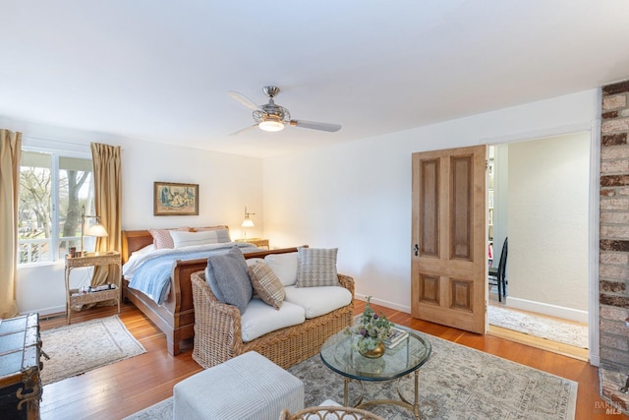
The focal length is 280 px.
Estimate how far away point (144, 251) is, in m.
4.42
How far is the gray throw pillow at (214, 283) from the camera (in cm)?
247.1
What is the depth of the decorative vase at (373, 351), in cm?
196.2
